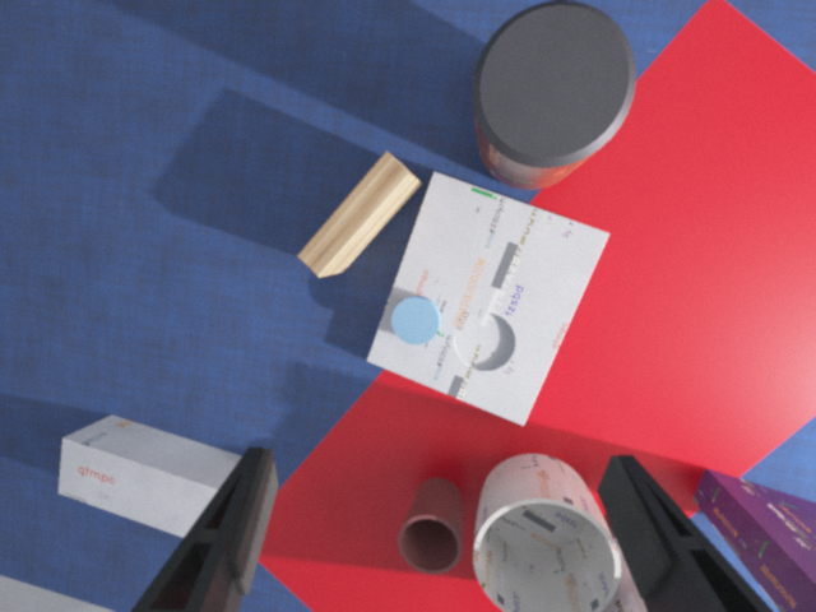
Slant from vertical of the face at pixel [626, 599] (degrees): 0 degrees
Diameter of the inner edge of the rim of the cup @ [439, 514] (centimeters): 3.9 centimeters
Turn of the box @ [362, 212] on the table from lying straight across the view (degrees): 47 degrees
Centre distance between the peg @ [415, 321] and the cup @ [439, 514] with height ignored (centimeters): 15.3 centimeters
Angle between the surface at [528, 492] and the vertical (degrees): 0 degrees
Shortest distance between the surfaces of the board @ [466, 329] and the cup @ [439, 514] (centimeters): 7.2 centimeters
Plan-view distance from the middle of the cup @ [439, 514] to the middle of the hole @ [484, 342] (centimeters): 14.1 centimeters
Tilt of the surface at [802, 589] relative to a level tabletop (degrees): 90 degrees
